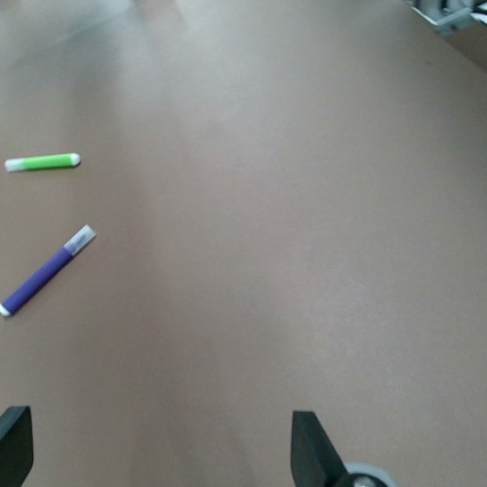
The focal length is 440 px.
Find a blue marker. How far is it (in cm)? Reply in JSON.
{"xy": [64, 254], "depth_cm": 48.9}
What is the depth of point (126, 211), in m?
0.507
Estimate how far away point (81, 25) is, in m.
0.865
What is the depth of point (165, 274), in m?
0.432
